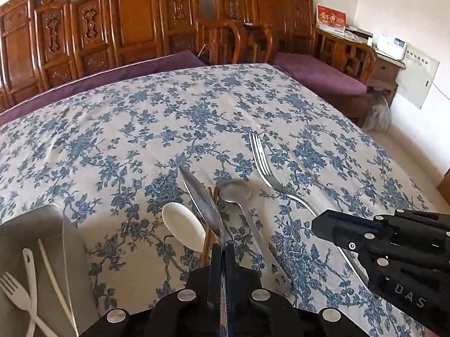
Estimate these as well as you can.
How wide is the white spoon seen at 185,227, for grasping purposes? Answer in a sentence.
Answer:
From the image, the width of the white spoon seen at 185,227 is estimated at 0.032 meters.
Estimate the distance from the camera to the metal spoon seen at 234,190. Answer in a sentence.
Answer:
The distance from the camera to the metal spoon seen at 234,190 is 0.285 meters.
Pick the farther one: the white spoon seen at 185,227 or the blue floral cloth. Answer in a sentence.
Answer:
Out of the white spoon seen at 185,227 and the blue floral cloth, the one further from the camera is the blue floral cloth.
